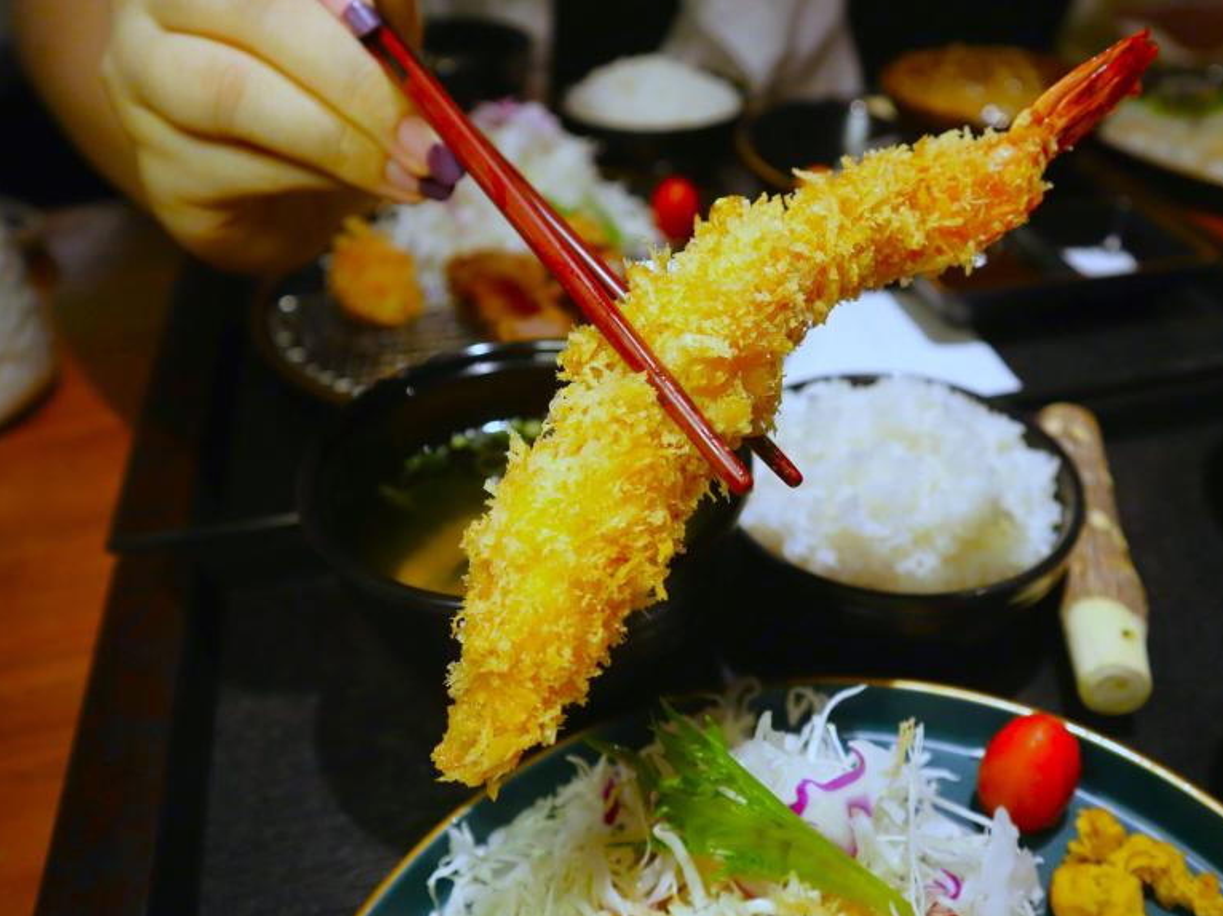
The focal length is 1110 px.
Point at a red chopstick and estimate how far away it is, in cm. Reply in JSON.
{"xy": [565, 259], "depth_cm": 24.6}
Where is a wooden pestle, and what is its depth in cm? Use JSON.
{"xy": [1100, 581], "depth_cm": 32.7}
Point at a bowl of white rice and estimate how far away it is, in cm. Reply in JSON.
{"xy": [910, 506], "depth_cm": 33.2}
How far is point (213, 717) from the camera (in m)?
0.316
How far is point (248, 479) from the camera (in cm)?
38.3
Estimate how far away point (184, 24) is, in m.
0.280
